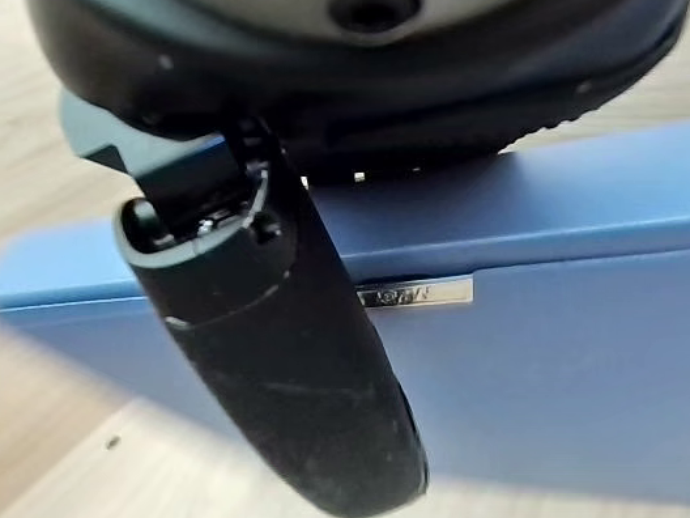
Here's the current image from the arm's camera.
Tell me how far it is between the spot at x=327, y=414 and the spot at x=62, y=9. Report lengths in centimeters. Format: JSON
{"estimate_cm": 7.1}

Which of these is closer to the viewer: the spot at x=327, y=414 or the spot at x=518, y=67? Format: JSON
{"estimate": "spot at x=518, y=67"}

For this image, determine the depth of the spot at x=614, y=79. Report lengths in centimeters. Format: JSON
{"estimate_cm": 5.2}

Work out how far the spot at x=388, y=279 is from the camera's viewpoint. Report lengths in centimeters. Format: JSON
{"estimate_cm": 8.5}

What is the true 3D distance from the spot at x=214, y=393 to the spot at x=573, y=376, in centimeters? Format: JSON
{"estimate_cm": 10.2}

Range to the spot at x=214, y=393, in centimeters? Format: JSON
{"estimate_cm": 7.2}

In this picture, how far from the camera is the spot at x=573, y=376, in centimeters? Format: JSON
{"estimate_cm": 11.6}

